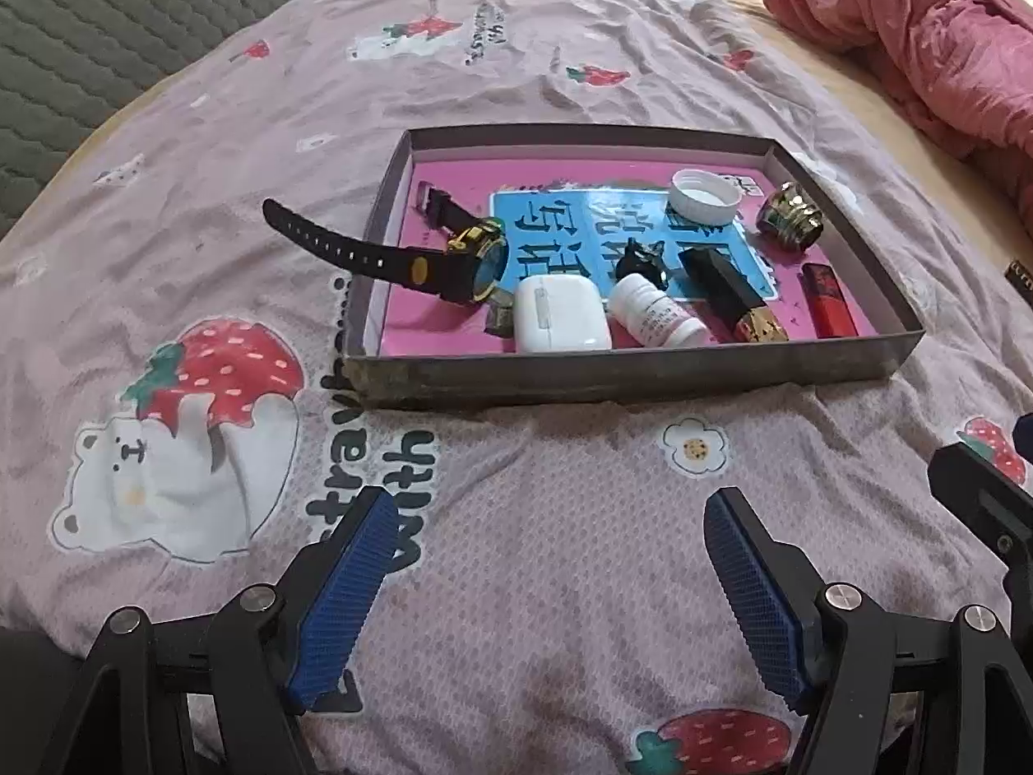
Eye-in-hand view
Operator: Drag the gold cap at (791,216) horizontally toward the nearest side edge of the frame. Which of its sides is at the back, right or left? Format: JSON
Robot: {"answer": "left"}
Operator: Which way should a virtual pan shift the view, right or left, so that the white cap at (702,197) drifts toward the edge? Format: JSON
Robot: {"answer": "left"}
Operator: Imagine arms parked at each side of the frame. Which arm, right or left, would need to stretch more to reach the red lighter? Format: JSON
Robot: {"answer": "left"}
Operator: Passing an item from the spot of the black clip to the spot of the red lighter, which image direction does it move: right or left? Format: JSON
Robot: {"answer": "right"}
